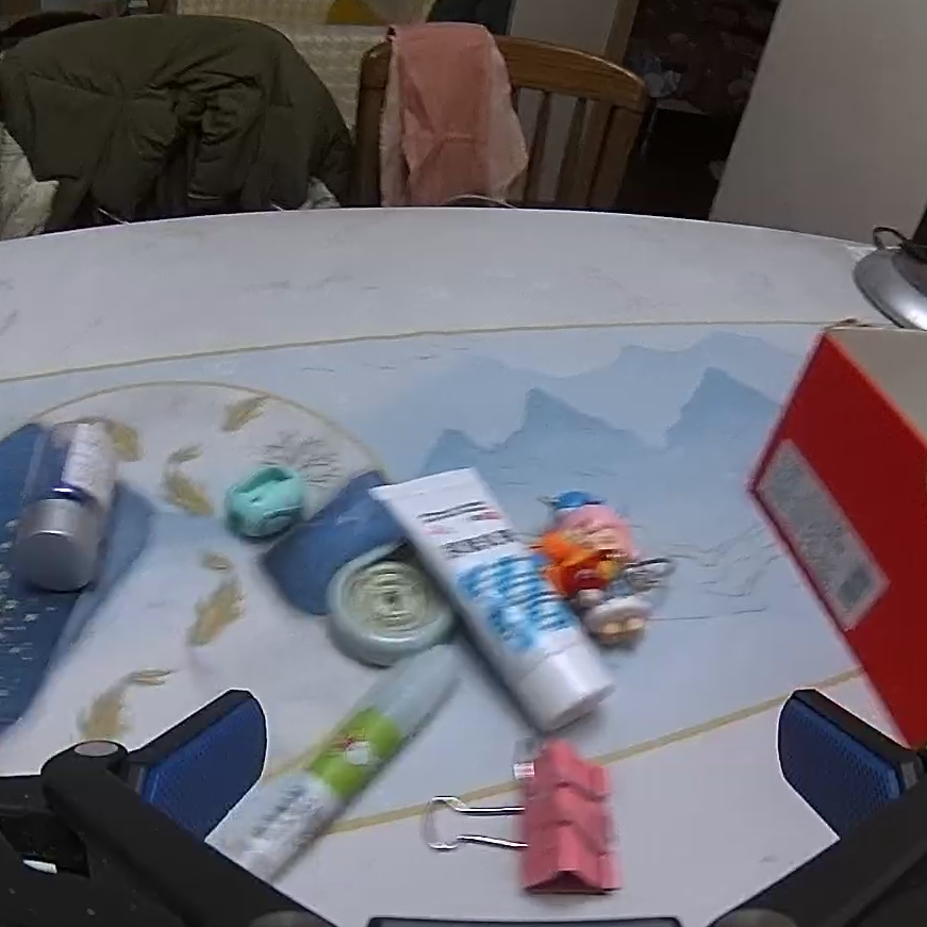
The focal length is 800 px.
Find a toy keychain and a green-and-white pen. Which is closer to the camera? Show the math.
Toy keychain: at (594, 560), depth ≈ 33.3 cm
Green-and-white pen: at (351, 758), depth ≈ 26.3 cm
Depths: 26.3 < 33.3
Closer: green-and-white pen
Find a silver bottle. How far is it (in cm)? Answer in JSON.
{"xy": [70, 507], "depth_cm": 29.1}
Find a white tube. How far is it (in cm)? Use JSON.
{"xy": [496, 591], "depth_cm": 30.4}
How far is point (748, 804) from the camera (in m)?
0.297
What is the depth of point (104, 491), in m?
0.311
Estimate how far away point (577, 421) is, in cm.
45.1
